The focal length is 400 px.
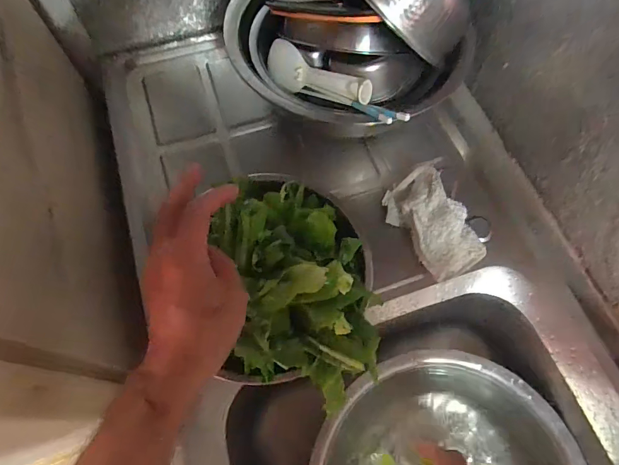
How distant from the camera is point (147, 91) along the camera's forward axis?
0.64 meters

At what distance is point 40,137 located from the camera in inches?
17.89

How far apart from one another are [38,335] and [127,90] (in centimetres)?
40.4

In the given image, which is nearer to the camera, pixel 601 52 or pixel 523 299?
pixel 601 52

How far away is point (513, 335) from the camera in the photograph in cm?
53.1

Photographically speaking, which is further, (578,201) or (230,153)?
(230,153)

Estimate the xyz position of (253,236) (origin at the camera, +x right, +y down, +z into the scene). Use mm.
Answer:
(-54, 4, 405)

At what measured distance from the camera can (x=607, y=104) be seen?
1.312 feet

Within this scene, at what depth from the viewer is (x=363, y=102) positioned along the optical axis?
0.49m

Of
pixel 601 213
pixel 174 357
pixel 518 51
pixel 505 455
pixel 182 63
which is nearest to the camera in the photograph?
pixel 174 357

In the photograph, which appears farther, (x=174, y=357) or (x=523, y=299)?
(x=523, y=299)

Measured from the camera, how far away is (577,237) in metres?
0.49

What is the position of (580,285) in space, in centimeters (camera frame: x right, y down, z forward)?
(35.5, 7.0, 51.1)

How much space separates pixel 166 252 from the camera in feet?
0.98

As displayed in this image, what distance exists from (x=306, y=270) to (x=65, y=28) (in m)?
0.55

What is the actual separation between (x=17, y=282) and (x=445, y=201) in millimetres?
457

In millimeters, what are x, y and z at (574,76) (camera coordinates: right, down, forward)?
(291, -171, 429)

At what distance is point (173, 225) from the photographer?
299 millimetres

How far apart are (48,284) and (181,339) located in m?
0.19

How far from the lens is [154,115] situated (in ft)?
2.03

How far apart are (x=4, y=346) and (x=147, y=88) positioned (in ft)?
1.40

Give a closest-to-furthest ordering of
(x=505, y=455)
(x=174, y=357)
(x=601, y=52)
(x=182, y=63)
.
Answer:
(x=174, y=357)
(x=601, y=52)
(x=505, y=455)
(x=182, y=63)

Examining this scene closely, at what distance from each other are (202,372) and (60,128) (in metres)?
0.39
